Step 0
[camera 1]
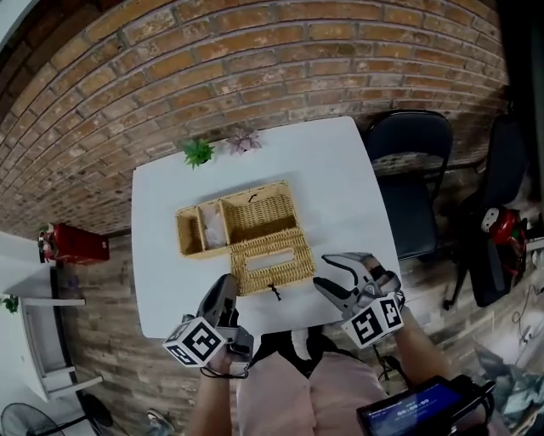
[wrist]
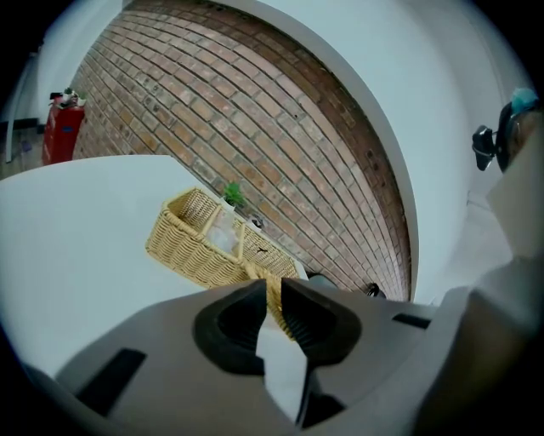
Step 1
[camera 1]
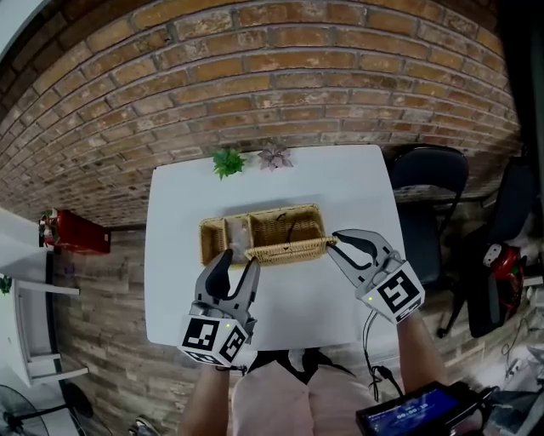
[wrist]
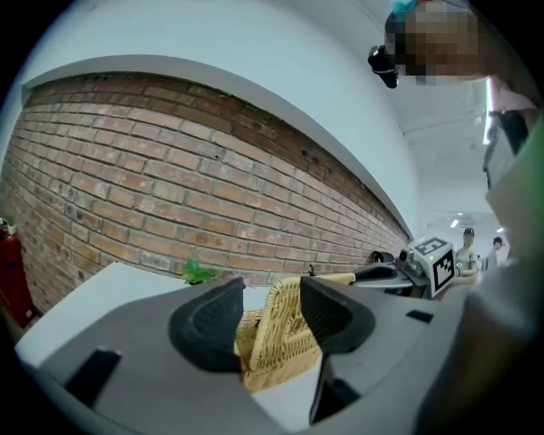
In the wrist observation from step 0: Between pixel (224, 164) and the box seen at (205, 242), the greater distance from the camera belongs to pixel (224, 164).
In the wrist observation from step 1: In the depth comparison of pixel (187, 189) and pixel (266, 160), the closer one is pixel (187, 189).
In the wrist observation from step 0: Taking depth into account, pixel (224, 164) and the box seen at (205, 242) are 39 centimeters apart.
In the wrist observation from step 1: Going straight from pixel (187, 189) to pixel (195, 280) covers 28 centimeters.
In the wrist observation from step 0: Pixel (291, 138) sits 44 centimeters from the camera.
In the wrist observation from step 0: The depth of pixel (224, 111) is 37 centimeters.
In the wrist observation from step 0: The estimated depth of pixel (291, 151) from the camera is 45 centimeters.
